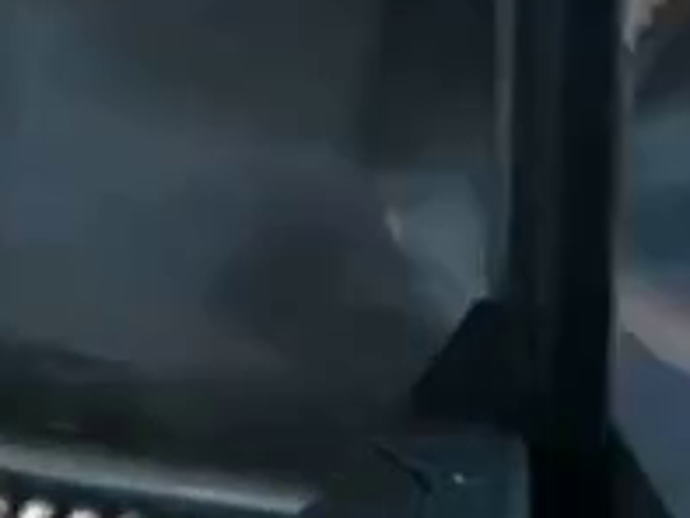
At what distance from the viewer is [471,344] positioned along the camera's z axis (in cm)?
9.3

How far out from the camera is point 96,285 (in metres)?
0.164

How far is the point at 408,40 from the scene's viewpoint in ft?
0.452

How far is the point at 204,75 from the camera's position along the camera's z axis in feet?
0.486

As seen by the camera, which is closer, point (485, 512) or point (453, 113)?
point (485, 512)

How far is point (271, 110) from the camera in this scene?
0.147m

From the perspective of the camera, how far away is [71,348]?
0.168 meters

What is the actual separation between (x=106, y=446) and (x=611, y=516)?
108 mm

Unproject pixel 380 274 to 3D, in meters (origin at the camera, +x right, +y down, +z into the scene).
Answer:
(0.005, 0.002, 0.150)

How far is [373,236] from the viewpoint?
14.8cm

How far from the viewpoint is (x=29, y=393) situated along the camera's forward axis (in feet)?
0.567

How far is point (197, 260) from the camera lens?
0.517 ft

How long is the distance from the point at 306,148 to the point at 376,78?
1.4 cm

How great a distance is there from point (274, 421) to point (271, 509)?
1.2 centimetres

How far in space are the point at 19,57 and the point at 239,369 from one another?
0.052 meters

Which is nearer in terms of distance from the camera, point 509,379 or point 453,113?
point 509,379

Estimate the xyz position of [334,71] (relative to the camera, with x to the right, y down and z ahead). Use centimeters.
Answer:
(-0.1, -2.4, 14.2)

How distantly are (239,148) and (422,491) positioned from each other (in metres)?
0.088

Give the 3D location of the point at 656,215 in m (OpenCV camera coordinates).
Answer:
(0.085, -0.012, 0.305)

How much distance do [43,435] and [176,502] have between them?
24 mm
